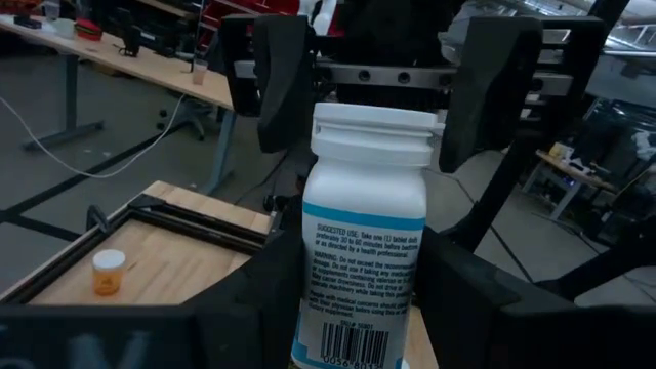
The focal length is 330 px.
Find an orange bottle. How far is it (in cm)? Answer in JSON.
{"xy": [108, 272], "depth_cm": 53.2}
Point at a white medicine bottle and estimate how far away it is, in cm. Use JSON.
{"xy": [365, 246], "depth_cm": 8.9}
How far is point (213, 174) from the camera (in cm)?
262.7
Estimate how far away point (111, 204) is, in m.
2.115
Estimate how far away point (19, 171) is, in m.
2.094
